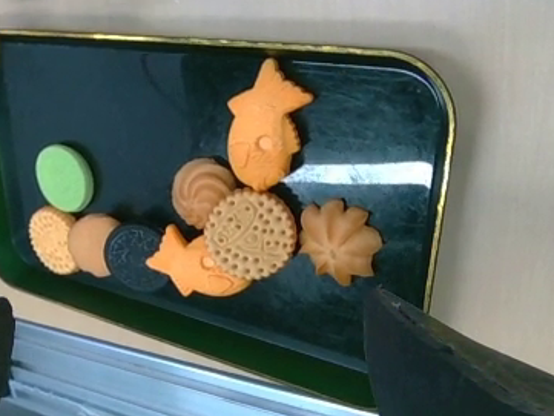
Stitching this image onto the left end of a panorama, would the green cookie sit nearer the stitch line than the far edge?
no
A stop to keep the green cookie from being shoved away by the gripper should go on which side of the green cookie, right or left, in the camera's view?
left
